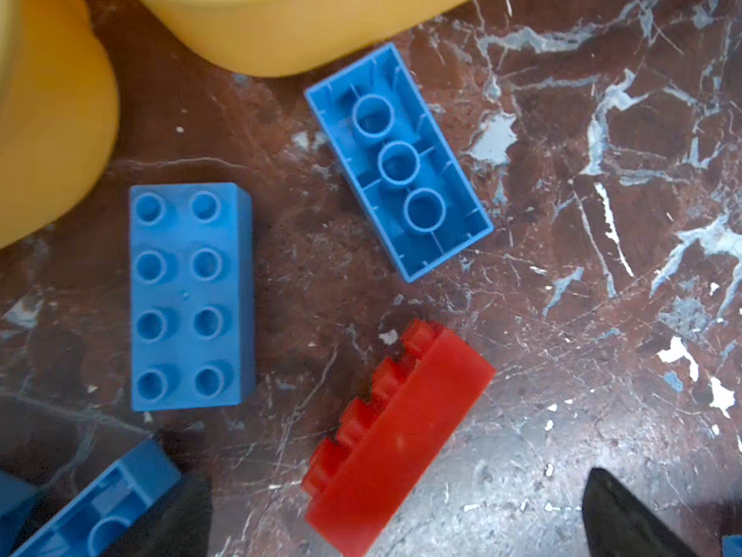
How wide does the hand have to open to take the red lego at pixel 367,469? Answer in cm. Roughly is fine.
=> 3
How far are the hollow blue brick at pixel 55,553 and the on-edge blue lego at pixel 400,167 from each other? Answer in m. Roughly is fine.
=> 0.15
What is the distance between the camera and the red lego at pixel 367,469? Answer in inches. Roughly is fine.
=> 5
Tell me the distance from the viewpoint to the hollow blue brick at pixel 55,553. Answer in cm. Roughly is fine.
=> 12
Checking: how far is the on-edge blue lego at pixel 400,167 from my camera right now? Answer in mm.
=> 139
